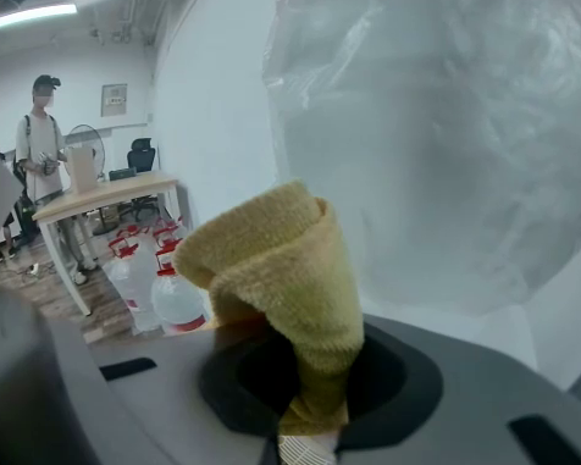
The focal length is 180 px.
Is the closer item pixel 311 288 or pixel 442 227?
pixel 311 288

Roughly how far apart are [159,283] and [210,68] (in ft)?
3.087

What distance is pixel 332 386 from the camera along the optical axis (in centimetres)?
7.5

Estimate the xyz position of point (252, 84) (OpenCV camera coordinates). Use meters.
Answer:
(-0.126, -0.415, 0.447)

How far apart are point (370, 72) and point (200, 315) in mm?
1023

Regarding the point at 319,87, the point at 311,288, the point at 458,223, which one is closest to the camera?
the point at 311,288

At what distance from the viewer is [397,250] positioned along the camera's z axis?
246mm

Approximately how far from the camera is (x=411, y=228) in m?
0.219

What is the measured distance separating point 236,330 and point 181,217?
1289 millimetres

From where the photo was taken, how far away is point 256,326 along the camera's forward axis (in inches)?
3.30

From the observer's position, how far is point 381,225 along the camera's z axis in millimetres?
255

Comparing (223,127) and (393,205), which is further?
(223,127)

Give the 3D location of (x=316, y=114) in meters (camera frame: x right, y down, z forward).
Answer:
(0.042, -0.220, 0.305)

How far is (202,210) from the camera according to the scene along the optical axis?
1082 millimetres

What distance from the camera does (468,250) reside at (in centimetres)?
17.0

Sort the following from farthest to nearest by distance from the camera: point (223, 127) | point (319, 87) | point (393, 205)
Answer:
point (223, 127) → point (319, 87) → point (393, 205)

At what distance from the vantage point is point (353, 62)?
0.220m

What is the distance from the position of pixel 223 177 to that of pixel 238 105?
0.944ft

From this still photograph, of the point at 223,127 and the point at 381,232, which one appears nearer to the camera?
the point at 381,232

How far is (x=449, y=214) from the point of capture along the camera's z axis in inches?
7.19

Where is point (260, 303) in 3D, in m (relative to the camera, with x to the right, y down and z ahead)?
(-0.011, 0.026, 0.066)

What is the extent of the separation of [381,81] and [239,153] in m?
0.487

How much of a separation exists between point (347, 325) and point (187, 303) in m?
0.883
